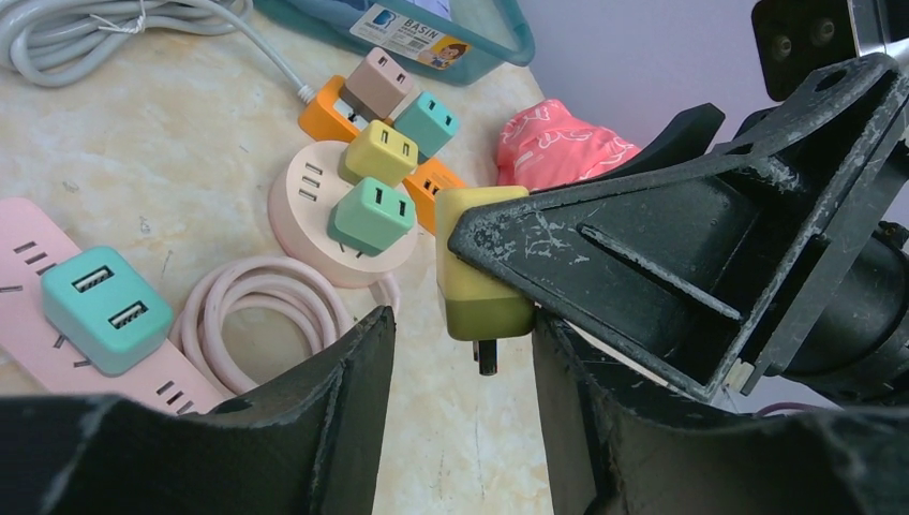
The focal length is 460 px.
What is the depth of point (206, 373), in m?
0.228
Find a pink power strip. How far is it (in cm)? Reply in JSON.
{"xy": [162, 383], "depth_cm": 20.8}
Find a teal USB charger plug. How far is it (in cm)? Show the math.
Pixel: (105, 310)
Endpoints: (70, 340), (137, 274)
Size in the image = sqrt((137 - 70)^2 + (340 - 274)^2) = 94 px
True size ≈ 3.6 cm
Distance = focal length * true size / size in the image = 460 * 3.6 / 94 = 17.6 cm
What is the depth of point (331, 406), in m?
0.077
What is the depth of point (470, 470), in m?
0.341
